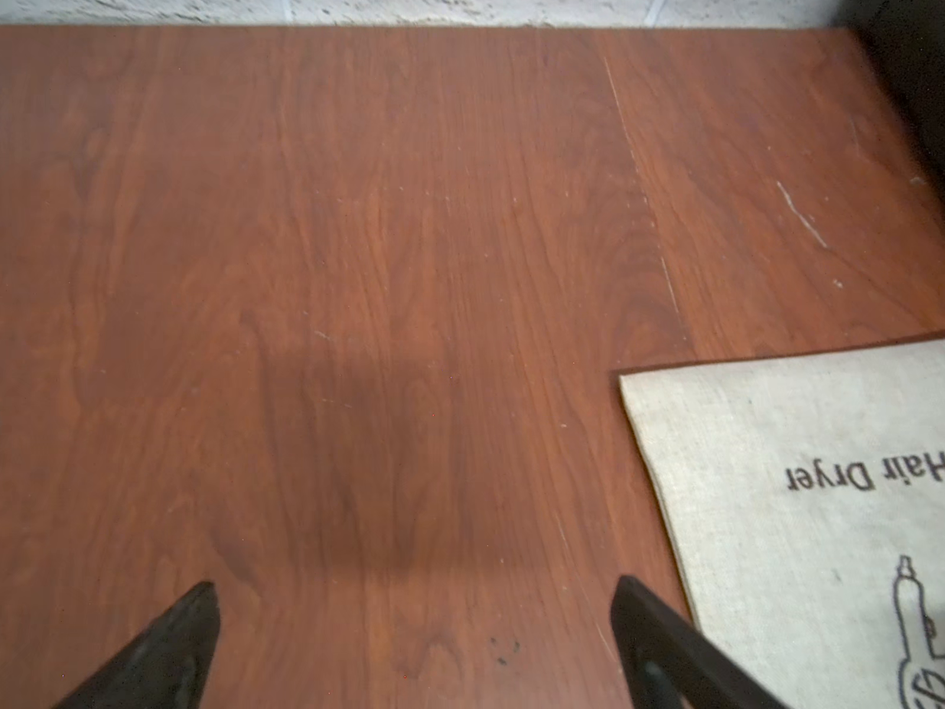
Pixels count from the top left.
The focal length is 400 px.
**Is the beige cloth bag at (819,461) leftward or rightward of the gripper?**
The answer is right.

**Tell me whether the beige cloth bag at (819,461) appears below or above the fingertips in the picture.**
The beige cloth bag at (819,461) appears above the fingertips in the picture.

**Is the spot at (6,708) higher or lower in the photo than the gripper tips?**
In the photo, the spot at (6,708) appears lower than the gripper tips.

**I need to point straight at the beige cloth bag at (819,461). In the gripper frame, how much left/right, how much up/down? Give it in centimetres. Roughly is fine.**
Move 20 cm to the right and 4 cm down.

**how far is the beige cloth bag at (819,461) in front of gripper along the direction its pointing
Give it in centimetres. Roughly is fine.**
Estimated 9 cm.

